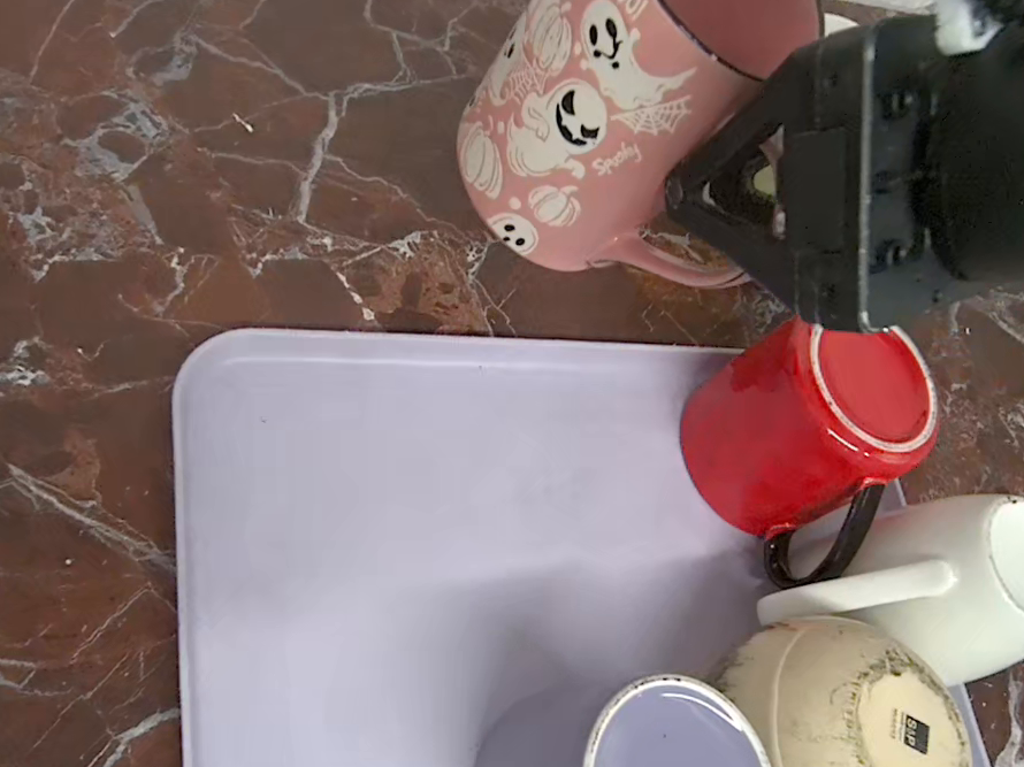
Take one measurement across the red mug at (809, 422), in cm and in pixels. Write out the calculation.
Physical size ≈ 8.5 cm
Edge pixels: (749, 351), (877, 503)
Size in pixels = √((877 - 749)² + (503 - 351)²) = 199 px
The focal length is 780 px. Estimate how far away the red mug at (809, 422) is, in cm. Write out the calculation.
Depth = focal length · physical size / size in pixels = 780 · 8.5 / 199 = 33.3 cm
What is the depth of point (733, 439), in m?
0.374
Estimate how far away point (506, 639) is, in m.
0.340
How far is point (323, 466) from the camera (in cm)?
33.9
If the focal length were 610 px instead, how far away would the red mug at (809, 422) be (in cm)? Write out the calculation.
Depth = focal length · physical size / size in pixels = 610 · 8.5 / 199 = 26.1 cm
